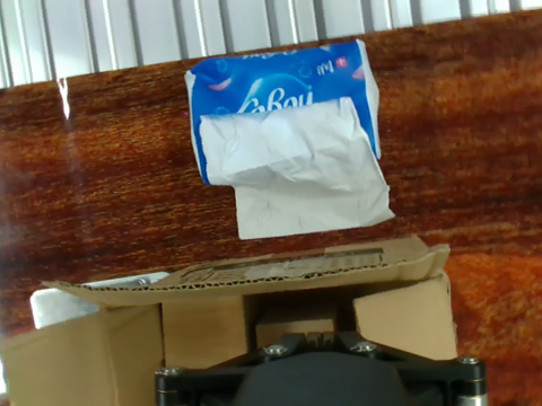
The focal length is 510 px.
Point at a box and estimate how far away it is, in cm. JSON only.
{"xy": [180, 321], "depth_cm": 38.6}
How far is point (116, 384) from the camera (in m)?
0.32
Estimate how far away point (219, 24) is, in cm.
44.0
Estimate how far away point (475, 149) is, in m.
0.43
